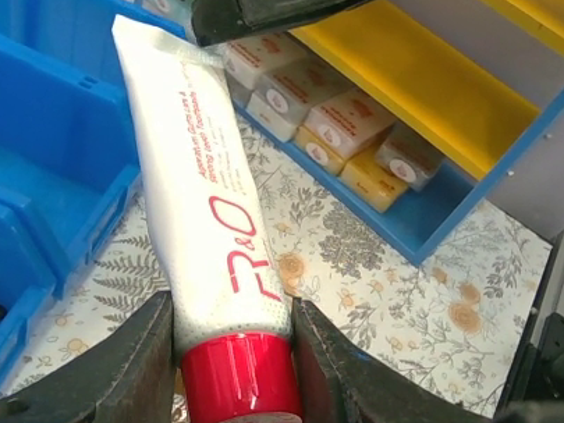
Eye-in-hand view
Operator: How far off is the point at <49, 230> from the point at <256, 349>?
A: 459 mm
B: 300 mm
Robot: B: 300 mm
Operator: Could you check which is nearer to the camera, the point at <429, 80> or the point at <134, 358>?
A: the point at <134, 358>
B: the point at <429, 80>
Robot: A: the point at <134, 358>
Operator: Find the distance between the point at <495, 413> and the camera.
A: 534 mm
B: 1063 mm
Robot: A: 534 mm
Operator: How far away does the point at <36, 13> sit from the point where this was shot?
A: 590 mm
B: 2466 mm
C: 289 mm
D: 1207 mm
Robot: A: 590 mm
